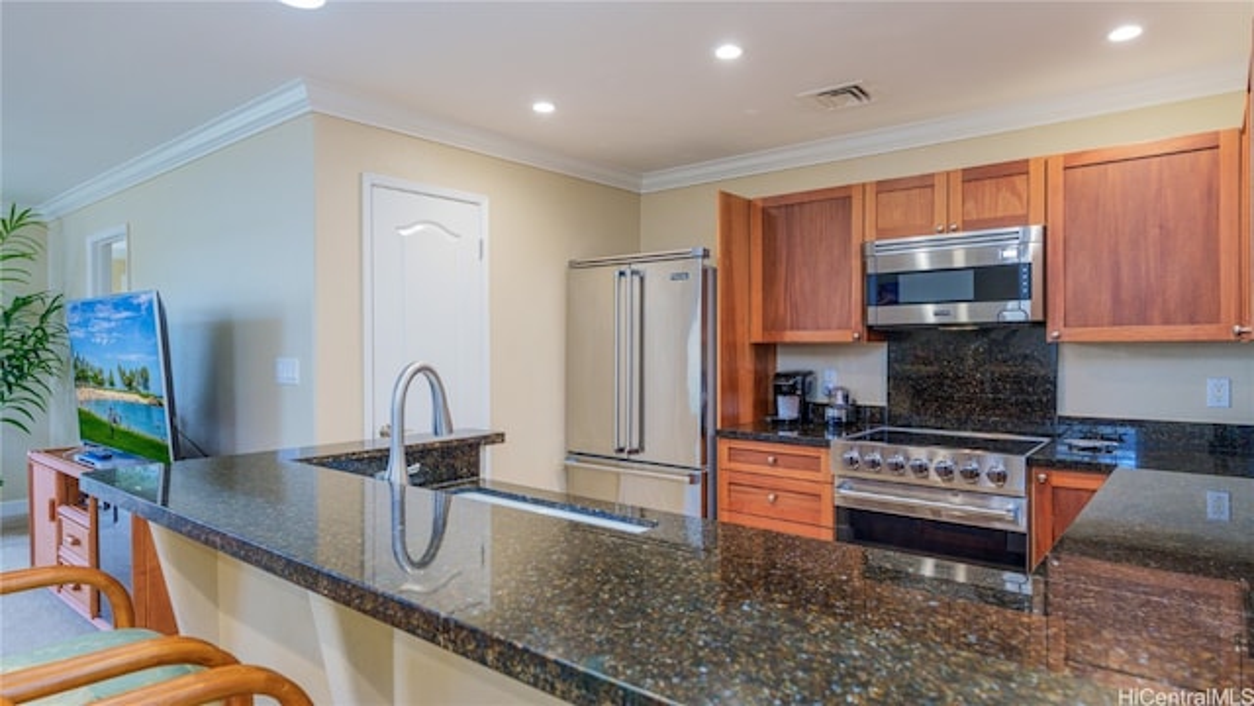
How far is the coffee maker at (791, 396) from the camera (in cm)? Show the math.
Edges: (793, 370), (793, 422)
Actual size ≈ 28.7 cm
Apparent size = 422 - 370 = 52 px
Focal length ≈ 720 px
Depth = focal length × actual size / apparent size = 720 × 28.7 / 52 = 397.4 cm
